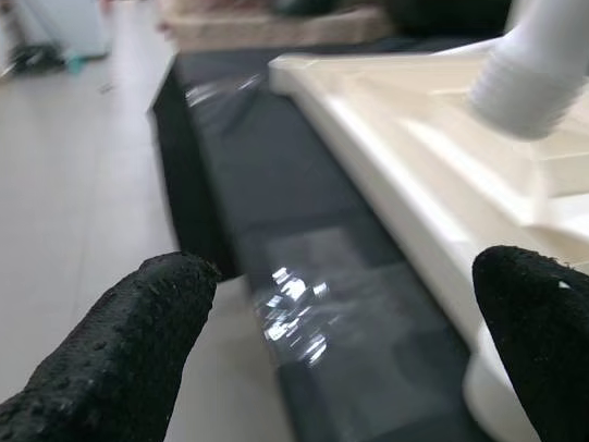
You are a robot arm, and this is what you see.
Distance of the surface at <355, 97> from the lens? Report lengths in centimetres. 49.0 centimetres
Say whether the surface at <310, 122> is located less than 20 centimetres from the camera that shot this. no
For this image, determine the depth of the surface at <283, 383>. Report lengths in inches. 8.0 inches
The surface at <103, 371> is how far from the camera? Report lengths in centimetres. 6.1 centimetres
